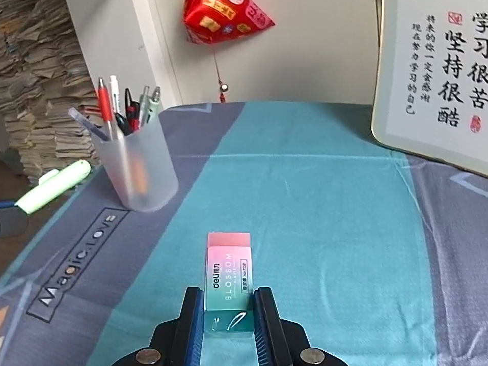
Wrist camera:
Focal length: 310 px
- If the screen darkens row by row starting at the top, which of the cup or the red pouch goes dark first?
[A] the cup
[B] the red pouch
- B
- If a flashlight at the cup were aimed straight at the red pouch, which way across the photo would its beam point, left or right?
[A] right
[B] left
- A
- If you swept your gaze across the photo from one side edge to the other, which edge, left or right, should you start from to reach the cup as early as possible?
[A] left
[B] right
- A
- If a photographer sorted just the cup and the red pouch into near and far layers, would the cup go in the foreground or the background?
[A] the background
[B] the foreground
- B
